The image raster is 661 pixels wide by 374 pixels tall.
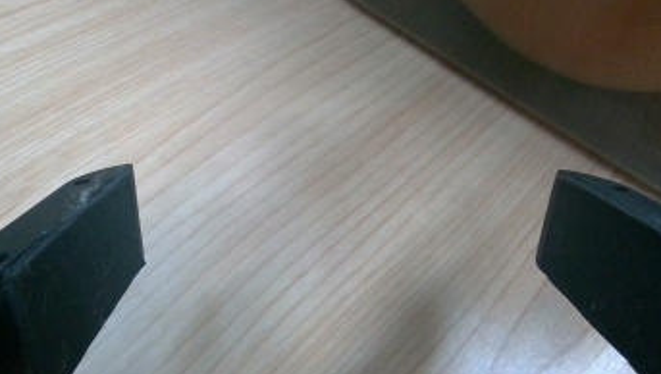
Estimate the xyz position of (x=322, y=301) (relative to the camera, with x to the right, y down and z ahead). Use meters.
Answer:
(-0.002, 0.033, 0.123)

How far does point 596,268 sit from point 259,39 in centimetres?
14.1

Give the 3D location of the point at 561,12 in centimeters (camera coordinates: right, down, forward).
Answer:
(7.5, -5.7, 13.9)

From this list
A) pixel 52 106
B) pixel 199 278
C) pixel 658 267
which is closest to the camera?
pixel 658 267

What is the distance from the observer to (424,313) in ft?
0.41

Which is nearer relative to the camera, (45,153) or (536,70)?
(45,153)

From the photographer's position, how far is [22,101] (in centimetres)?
14.4

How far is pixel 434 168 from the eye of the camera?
149 millimetres

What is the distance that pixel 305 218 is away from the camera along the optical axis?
135 millimetres

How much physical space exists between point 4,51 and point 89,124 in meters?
0.06

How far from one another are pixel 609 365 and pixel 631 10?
103 mm

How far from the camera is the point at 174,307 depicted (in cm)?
11.8

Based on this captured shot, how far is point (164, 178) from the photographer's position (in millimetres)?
136

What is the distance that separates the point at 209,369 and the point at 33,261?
0.221 feet

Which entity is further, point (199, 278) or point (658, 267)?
point (199, 278)

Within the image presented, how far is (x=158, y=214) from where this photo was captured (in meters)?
0.13

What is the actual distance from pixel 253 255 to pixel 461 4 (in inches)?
4.74

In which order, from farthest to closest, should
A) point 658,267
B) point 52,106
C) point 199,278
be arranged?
point 52,106 → point 199,278 → point 658,267

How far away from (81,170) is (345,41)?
0.11 meters

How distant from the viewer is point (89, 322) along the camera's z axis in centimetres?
7.0

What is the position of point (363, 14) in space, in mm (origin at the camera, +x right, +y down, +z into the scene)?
(14, -76, 184)

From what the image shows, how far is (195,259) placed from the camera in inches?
4.91
